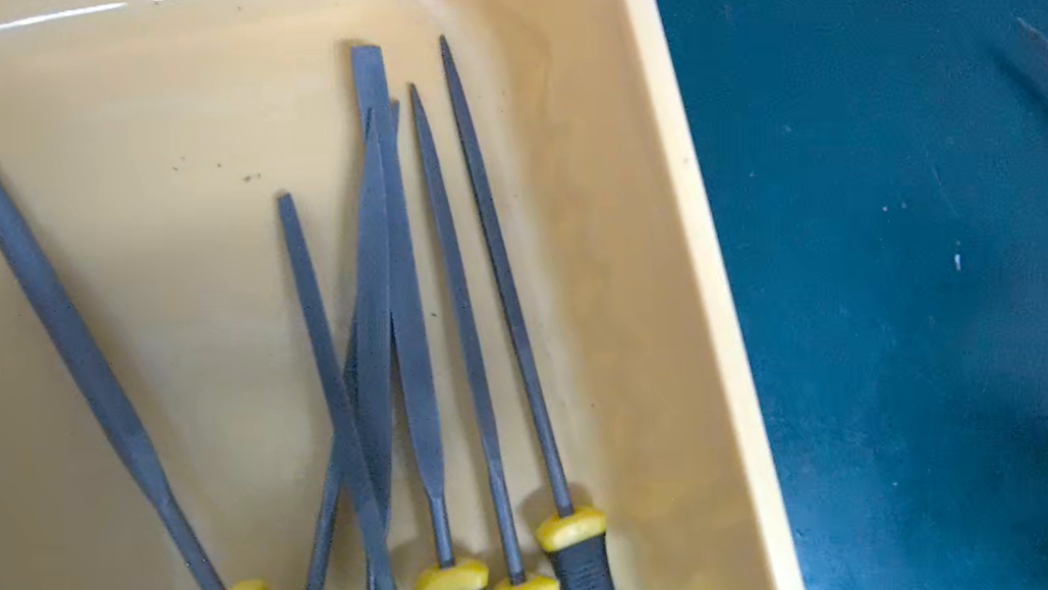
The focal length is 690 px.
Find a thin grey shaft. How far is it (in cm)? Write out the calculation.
Position in the image: (455, 88)
Endpoints: (442, 36), (566, 514)
Span in pixels = sqrt((566 - 442)^2 + (514 - 36)^2) = 494 px
True span ≈ 11.5 cm
Depth = focal length * true span / span in pixels = 690 * 11.5 / 494 = 16.1 cm
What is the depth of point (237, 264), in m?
0.158
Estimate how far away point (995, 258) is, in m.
0.214
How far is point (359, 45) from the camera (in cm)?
16.8
